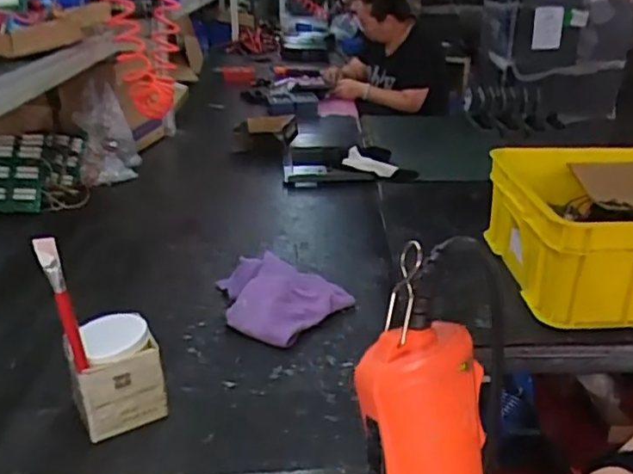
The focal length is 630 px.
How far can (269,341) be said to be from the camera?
102.4 cm

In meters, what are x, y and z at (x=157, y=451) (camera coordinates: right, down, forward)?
(-0.202, 0.274, 0.815)

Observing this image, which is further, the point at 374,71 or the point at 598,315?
the point at 374,71

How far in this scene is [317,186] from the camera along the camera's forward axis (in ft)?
5.46

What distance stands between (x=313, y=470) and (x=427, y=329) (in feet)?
1.95

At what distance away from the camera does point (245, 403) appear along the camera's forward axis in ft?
2.95

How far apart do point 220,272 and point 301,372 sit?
0.38 meters

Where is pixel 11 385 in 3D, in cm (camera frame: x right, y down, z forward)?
(-43.7, 21.5, 93.5)

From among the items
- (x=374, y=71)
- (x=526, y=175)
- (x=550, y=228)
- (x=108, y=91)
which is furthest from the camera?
(x=374, y=71)

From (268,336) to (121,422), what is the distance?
0.27 m

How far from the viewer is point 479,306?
1.09 m

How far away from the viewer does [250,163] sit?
1.79 m

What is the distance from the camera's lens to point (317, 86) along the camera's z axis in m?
2.71

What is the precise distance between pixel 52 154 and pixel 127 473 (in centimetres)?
111.9

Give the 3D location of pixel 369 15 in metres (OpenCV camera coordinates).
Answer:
(0.207, -0.856, 2.422)

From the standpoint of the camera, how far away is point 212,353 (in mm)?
1017

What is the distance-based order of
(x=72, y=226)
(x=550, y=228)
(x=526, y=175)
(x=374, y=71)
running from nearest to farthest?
(x=550, y=228), (x=526, y=175), (x=72, y=226), (x=374, y=71)

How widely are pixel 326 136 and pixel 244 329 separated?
115.4cm

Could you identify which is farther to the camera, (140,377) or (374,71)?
(374,71)

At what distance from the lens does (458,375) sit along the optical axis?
225mm

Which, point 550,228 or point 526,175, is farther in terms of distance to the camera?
point 526,175

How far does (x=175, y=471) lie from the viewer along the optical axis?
30.54 inches

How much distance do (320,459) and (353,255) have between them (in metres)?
0.59
